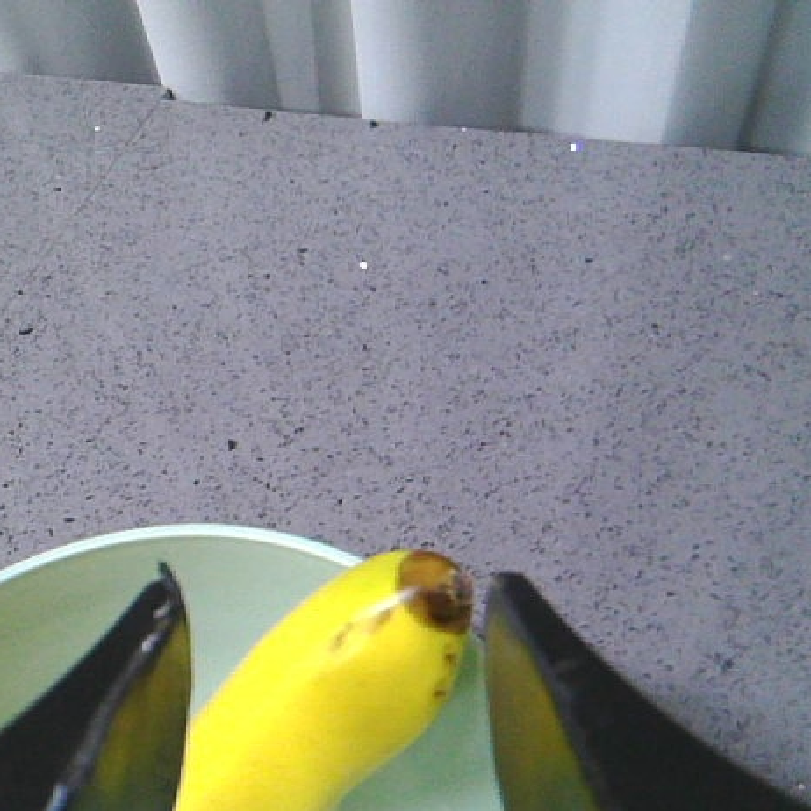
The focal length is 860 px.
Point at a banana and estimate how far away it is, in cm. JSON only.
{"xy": [341, 685], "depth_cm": 18.0}
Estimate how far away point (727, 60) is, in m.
0.41
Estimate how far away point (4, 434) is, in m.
0.37
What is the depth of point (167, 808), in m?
0.10
